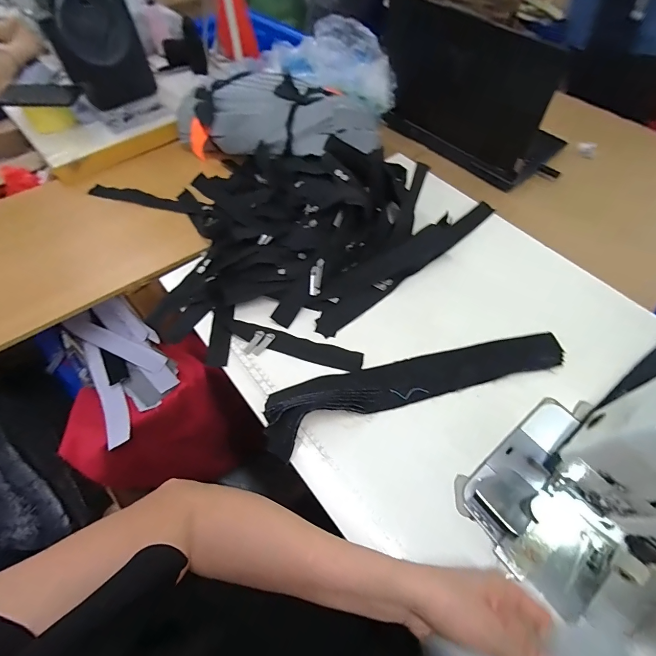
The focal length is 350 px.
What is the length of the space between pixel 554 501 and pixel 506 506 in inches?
2.27

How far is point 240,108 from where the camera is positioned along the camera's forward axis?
67.5 cm

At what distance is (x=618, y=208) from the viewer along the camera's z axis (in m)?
0.74

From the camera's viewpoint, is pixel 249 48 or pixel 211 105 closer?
pixel 211 105

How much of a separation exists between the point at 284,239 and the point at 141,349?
1.067 ft

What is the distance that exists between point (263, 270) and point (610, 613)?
54.1cm

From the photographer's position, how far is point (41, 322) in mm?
500

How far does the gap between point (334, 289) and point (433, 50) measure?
0.60 meters

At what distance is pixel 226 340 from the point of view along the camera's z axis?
49.4cm

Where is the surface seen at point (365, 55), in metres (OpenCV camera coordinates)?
(0.080, -0.577, 0.751)

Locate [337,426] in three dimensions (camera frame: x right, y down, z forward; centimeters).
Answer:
(1.1, 12.0, 43.1)

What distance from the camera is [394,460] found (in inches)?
16.34

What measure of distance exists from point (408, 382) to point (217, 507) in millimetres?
258

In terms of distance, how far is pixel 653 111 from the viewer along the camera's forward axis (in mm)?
1618

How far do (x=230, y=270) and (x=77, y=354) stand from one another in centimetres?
35.5

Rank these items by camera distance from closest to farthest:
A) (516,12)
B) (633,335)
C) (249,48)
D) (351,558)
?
(351,558) < (633,335) < (249,48) < (516,12)

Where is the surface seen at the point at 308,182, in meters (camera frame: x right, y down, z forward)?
(-0.034, -0.250, 0.609)

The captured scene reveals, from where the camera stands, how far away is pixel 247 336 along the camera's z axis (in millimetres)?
496

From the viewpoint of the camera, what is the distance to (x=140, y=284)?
1.827ft

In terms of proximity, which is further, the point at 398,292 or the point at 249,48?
the point at 249,48

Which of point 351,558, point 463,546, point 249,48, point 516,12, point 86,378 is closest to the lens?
point 351,558

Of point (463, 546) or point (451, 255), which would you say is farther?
point (451, 255)

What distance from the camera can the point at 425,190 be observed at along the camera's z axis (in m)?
0.60
